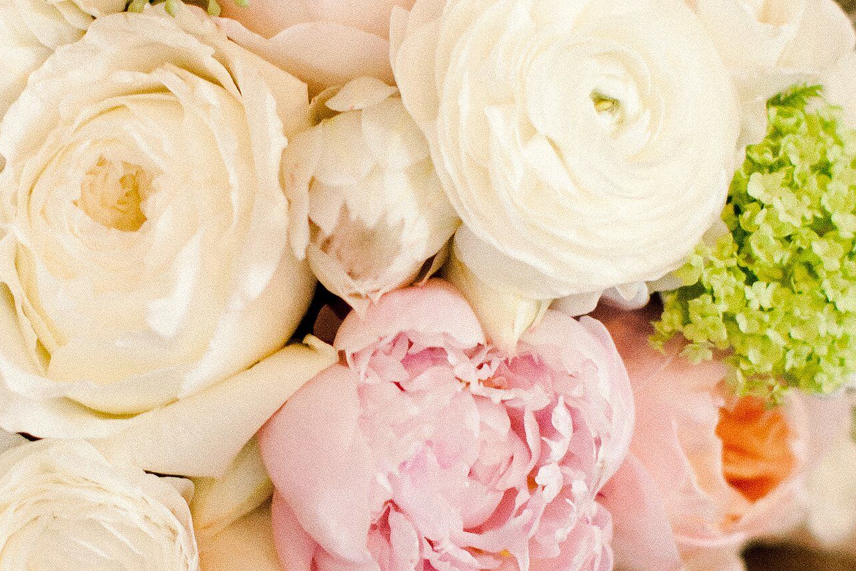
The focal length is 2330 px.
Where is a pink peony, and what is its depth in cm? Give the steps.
Pixel: (452, 475)
Edge pixels: (274, 530), (631, 421)
Apparent size = √((631 − 274)² + (530 − 421)²) = 373 px
Real size ≈ 6.4 cm
Depth = focal length × real size / apparent size = 2330 × 6.4 / 373 = 40.0 cm
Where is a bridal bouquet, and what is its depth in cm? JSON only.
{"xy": [313, 173], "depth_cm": 40.5}
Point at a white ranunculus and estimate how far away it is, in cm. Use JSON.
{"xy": [117, 231], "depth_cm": 39.7}
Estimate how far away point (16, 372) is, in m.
0.396
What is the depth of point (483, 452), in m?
0.396
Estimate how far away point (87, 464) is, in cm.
40.2
